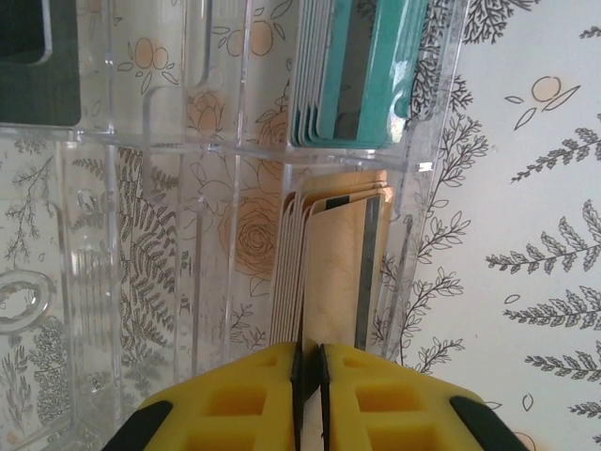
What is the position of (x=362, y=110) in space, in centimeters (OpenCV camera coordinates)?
(1.5, -3.0, 9.6)

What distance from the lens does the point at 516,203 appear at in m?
0.118

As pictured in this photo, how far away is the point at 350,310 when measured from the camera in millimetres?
112

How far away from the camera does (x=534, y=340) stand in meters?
0.124

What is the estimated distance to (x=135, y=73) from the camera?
171 millimetres

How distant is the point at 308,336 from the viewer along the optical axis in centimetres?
9.3

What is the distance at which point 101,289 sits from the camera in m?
0.214

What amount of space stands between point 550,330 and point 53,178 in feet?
0.832

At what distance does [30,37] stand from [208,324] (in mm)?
139

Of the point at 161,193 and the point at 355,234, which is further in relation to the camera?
the point at 161,193

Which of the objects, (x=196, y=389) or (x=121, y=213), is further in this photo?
(x=121, y=213)

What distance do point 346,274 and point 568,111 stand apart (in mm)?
82

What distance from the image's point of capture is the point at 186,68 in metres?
0.159

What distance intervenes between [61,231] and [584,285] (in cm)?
25.8

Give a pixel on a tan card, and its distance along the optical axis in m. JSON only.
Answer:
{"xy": [333, 272], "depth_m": 0.101}

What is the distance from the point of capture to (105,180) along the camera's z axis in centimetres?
19.4

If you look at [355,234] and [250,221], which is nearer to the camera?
[355,234]

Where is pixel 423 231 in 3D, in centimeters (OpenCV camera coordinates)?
(4.4, 0.2, 13.2)
